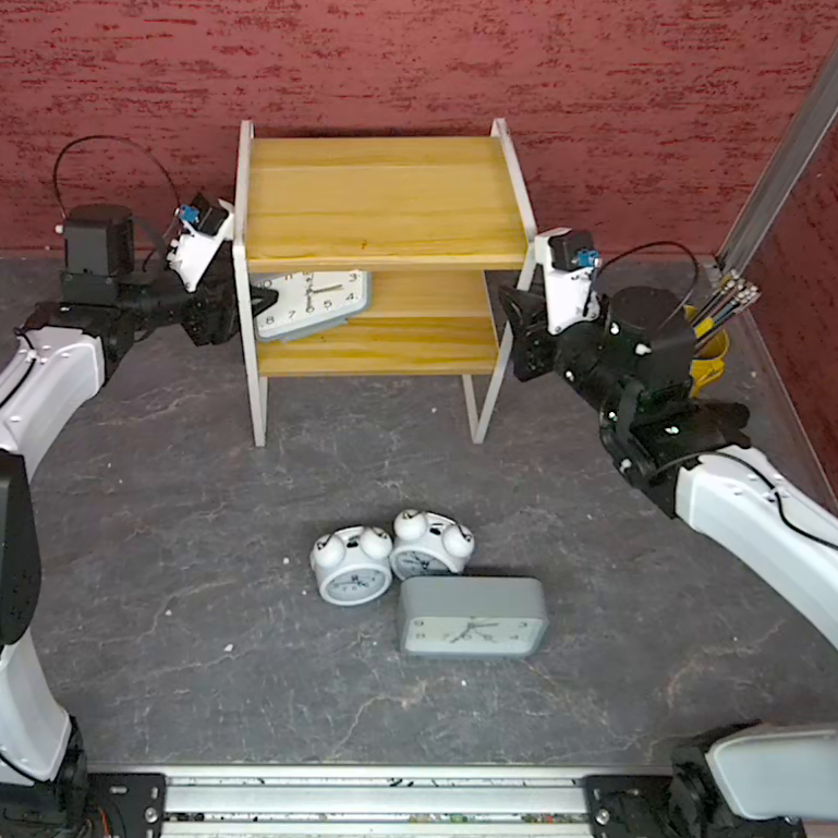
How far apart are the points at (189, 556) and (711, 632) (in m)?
0.596
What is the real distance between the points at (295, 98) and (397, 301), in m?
0.317
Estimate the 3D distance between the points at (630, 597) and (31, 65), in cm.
97.8
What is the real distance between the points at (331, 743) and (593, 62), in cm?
85.9
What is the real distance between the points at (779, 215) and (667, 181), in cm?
17.1
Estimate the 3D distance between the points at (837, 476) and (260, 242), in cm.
82.7
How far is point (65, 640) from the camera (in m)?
0.866
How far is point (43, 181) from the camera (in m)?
1.170
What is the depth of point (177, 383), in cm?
108.1
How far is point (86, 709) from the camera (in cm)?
81.9
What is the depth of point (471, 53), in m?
0.993
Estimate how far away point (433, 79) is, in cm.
102.1
